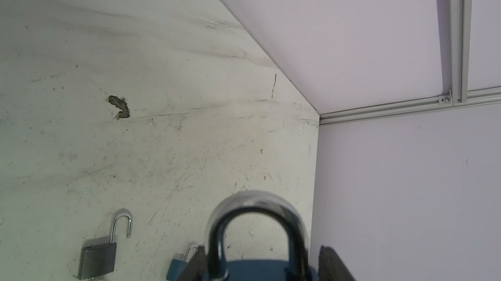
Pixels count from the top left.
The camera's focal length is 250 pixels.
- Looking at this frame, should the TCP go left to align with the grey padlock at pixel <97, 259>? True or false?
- true
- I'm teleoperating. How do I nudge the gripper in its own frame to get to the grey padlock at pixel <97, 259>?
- left 18.3 cm; down 15.4 cm; forward 11.5 cm
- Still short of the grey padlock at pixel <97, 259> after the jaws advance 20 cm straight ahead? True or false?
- false
